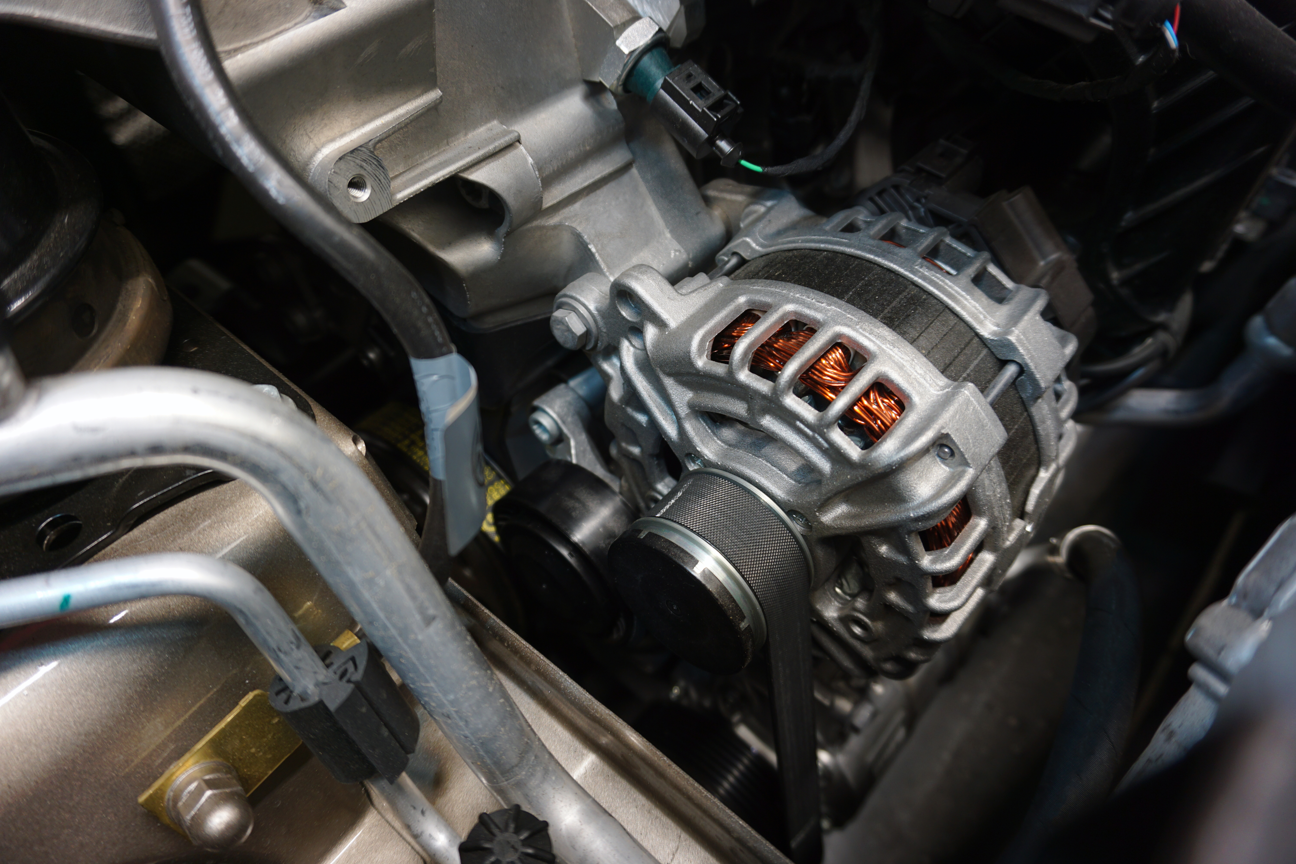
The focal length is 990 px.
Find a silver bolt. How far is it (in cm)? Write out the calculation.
Pixel: (210, 806)
Endpoints: (185, 771), (237, 844)
Size in pixels = √((237 − 185)² + (844 − 771)²) = 90 px
Actual size ≈ 2.5 cm
Depth = focal length × actual size / size in pixels = 990 × 2.5 / 90 = 27.5 cm
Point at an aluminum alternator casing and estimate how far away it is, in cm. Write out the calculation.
Pixel: (809, 438)
Endpoints: (591, 275), (1034, 523)
Size in pixels = √((1034 − 591)² + (523 − 275)²) = 508 px
Actual size ≈ 16.7 cm
Depth = focal length × actual size / size in pixels = 990 × 16.7 / 508 = 32.5 cm
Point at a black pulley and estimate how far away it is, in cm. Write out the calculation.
Pixel: (565, 543)
Endpoints: (543, 464), (592, 635)
Size in pixels = √((592 − 543)² + (635 − 464)²) = 178 px
Actual size ≈ 6.6 cm
Depth = focal length × actual size / size in pixels = 990 × 6.6 / 178 = 36.7 cm
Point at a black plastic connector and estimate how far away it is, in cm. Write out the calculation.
Pixel: (353, 717)
Endpoints: (276, 675), (403, 770)
Size in pixels = √((403 − 276)² + (770 − 675)²) = 159 px
Actual size ≈ 4.3 cm
Depth = focal length × actual size / size in pixels = 990 × 4.3 / 159 = 26.8 cm
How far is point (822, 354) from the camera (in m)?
0.304
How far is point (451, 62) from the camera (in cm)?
32.1
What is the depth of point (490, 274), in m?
0.362
